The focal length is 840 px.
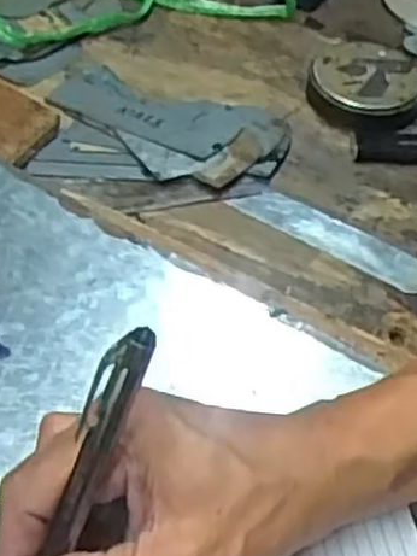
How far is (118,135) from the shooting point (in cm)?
53.5

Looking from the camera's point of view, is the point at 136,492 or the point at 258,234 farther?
the point at 258,234

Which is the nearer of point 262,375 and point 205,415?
point 205,415

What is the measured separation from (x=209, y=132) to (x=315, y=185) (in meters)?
0.076

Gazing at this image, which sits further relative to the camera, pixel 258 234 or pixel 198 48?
pixel 198 48

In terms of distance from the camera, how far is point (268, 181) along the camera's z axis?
0.521 meters

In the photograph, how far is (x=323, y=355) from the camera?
412 millimetres

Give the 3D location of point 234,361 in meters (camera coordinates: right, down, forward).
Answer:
(0.012, 0.039, 0.409)

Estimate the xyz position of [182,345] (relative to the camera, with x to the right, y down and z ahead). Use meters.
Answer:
(-0.013, 0.032, 0.412)

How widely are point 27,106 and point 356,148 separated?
213 millimetres

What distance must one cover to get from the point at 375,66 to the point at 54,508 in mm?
393

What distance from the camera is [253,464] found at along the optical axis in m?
0.301

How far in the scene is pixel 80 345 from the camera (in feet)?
1.339

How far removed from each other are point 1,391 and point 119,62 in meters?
0.290

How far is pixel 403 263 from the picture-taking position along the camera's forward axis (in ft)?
1.594

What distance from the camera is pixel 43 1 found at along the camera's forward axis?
2.012 ft

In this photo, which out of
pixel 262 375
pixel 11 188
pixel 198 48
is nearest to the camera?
pixel 262 375

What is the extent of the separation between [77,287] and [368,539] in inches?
7.18

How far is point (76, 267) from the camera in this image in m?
0.437

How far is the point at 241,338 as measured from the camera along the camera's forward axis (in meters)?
0.415

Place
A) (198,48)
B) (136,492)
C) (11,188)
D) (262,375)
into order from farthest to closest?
(198,48) → (11,188) → (262,375) → (136,492)

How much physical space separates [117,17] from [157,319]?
290mm

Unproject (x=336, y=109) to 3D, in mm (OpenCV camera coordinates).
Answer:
(85, -112, 550)
